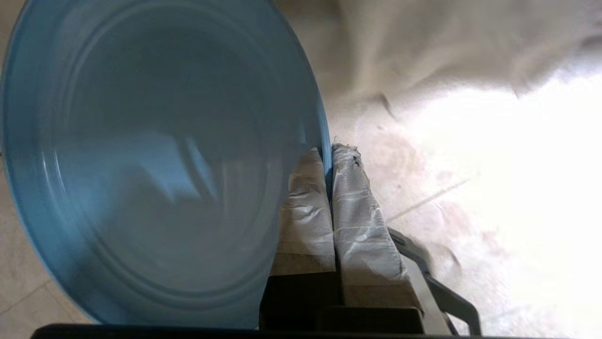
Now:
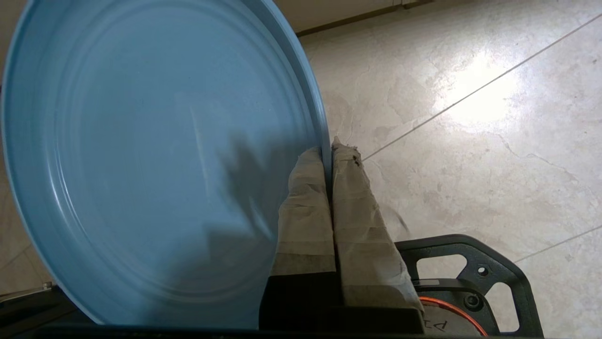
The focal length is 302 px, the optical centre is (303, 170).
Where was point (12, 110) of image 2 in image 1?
out of view
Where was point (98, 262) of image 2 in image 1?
out of view
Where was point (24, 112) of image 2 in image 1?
out of view
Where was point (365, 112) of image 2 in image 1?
[430, 156]
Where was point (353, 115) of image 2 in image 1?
[418, 158]
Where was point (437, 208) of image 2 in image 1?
[494, 246]
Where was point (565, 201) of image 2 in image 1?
out of view
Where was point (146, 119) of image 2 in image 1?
out of view
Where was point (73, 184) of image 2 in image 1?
out of view
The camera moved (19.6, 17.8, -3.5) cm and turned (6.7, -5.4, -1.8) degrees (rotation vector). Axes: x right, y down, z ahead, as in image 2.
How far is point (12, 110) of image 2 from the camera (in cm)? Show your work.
Same point in image 1: out of view, so can't triangulate
Estimated depth ~ 15.0 cm
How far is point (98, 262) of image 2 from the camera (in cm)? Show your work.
Same point in image 1: out of view, so can't triangulate
Estimated depth ~ 17.7 cm
